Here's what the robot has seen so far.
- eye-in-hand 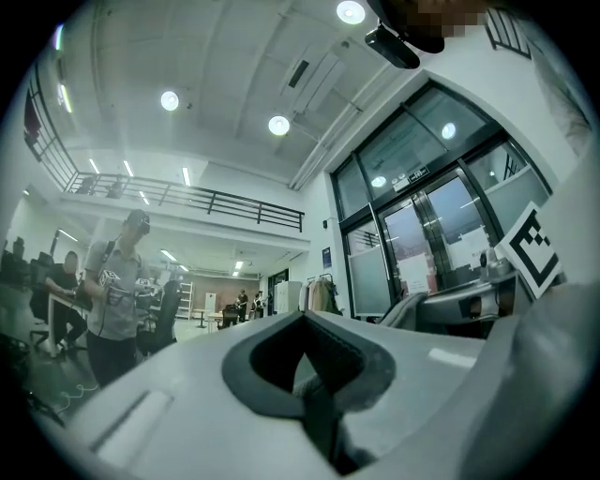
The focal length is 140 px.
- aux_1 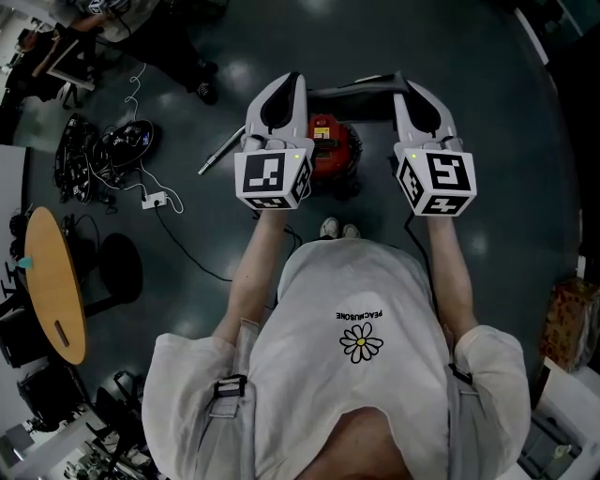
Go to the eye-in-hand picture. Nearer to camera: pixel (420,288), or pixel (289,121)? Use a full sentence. Depth-wise, of pixel (420,288) and pixel (289,121), the nearer is pixel (420,288).
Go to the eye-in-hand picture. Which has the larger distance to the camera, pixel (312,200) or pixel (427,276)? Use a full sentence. Of pixel (312,200) and pixel (427,276), the one farther from the camera is pixel (312,200).
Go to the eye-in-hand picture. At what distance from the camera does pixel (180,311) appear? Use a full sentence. The distance between the lens and pixel (180,311) is 4.67m.
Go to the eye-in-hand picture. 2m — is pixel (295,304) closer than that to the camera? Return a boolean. False
